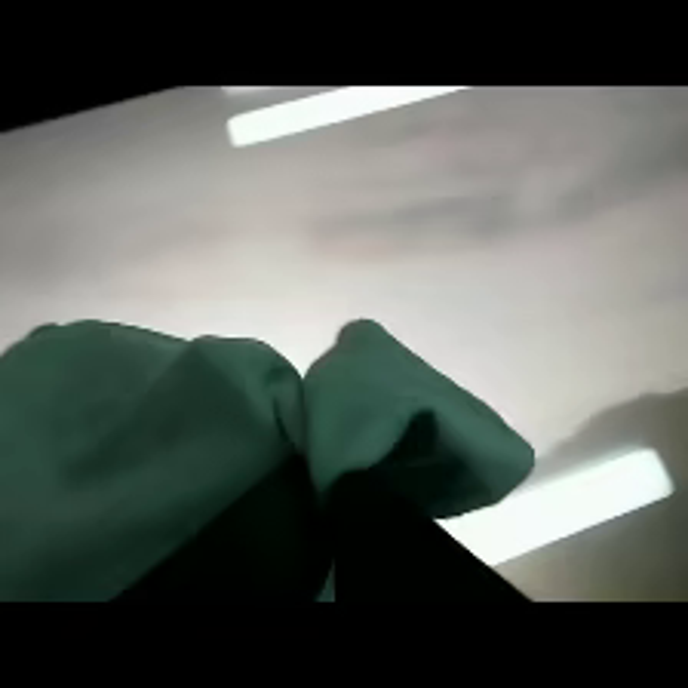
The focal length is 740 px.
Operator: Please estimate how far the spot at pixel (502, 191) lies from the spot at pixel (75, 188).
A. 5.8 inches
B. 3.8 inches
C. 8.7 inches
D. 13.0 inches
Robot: D
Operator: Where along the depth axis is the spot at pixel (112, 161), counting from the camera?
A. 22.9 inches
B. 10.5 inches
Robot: A
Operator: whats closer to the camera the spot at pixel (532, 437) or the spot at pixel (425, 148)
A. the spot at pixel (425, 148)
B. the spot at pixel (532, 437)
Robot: B
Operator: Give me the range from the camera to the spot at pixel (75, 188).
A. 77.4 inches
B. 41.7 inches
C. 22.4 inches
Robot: C
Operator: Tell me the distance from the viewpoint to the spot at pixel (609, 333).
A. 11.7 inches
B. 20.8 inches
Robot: B
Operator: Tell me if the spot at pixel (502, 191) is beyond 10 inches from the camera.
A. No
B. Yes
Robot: B
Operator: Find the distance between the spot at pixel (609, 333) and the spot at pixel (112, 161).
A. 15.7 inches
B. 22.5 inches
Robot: A
